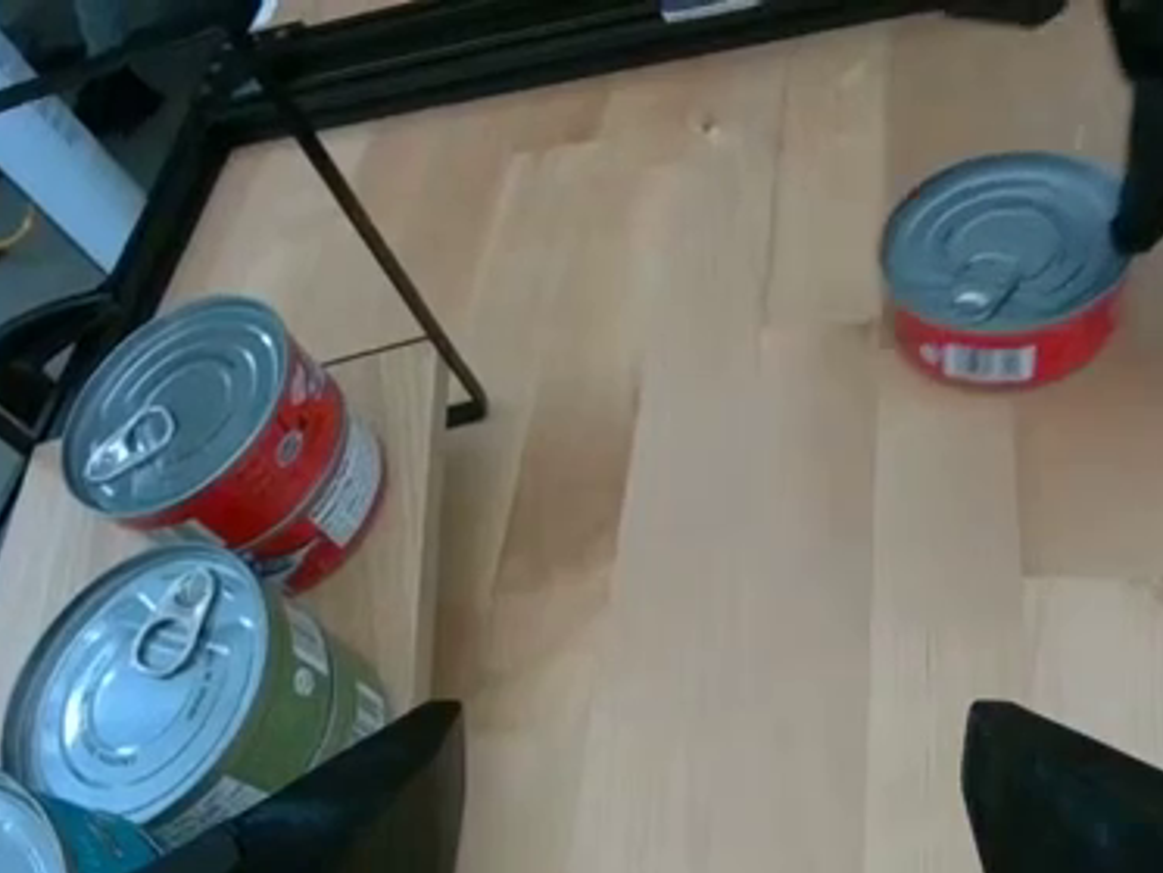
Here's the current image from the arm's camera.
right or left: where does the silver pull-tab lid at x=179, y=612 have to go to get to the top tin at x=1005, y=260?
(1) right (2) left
(1) right
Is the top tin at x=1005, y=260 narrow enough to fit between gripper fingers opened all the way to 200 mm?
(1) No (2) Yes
(2) Yes
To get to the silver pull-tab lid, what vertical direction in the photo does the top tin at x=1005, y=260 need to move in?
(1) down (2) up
(1) down
